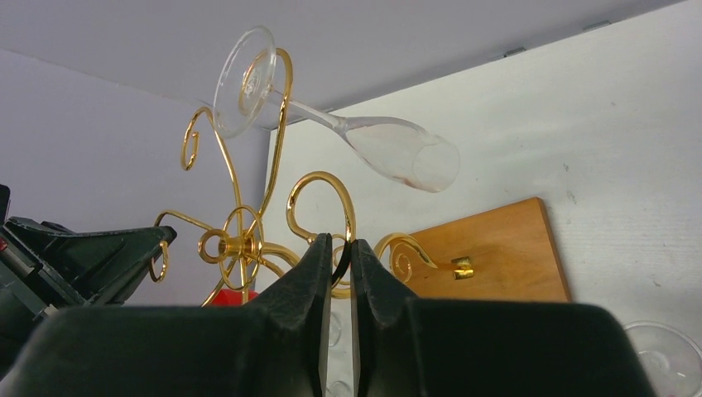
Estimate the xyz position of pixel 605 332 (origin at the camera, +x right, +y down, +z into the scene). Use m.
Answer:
(0.023, 0.012, 0.032)

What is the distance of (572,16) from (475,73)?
4.92 inches

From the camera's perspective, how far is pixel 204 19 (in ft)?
1.498

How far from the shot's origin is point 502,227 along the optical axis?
415 mm

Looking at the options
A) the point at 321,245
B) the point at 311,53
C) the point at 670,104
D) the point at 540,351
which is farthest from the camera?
the point at 311,53

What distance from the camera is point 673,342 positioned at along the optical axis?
0.312 meters

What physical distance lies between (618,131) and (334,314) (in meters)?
0.472

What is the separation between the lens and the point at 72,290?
0.277 m

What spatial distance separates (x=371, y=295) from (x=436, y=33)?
45.5cm

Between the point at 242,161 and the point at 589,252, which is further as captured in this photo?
the point at 242,161

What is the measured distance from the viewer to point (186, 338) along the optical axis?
0.031 m

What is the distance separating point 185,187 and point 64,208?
198 mm

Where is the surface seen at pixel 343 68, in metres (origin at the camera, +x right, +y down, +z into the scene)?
(-0.007, -0.203, 0.563)

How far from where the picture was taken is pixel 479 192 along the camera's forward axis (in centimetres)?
46.1

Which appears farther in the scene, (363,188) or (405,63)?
(363,188)

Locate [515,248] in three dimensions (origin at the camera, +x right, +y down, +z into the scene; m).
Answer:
(0.187, 0.057, 0.401)

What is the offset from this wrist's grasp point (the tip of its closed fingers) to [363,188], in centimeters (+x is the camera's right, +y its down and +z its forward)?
(2.8, -3.5, 46.1)

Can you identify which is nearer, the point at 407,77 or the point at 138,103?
the point at 407,77

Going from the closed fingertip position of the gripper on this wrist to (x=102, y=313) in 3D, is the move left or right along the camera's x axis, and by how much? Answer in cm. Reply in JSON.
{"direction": "left", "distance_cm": 2.0}

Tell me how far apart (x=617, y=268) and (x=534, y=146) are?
0.156 meters

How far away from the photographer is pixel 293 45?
0.504 m

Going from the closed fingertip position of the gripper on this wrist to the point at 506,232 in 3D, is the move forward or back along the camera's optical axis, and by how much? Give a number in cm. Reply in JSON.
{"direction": "forward", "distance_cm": 26.2}

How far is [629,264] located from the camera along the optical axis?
1.122 feet

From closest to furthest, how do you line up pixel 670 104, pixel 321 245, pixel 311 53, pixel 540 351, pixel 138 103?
pixel 540 351
pixel 321 245
pixel 670 104
pixel 311 53
pixel 138 103

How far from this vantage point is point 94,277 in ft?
0.962

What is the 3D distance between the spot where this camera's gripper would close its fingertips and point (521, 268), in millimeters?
318

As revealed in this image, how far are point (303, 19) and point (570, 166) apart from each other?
1.180 ft
